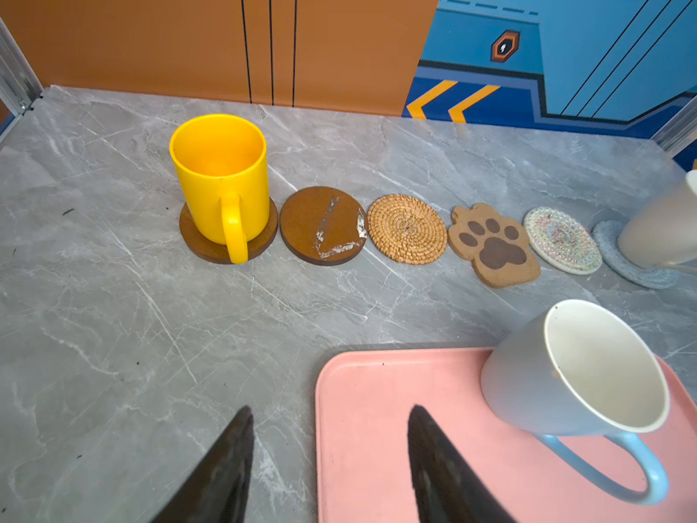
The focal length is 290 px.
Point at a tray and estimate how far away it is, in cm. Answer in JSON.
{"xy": [370, 385], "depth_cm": 27.1}
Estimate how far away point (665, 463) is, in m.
0.27
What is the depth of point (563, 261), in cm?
38.2
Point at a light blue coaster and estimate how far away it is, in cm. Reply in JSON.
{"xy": [654, 278], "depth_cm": 38.8}
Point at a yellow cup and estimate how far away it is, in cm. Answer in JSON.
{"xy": [218, 146], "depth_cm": 29.5}
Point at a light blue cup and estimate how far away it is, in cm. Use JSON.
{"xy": [608, 378], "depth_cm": 22.8}
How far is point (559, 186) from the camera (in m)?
0.48
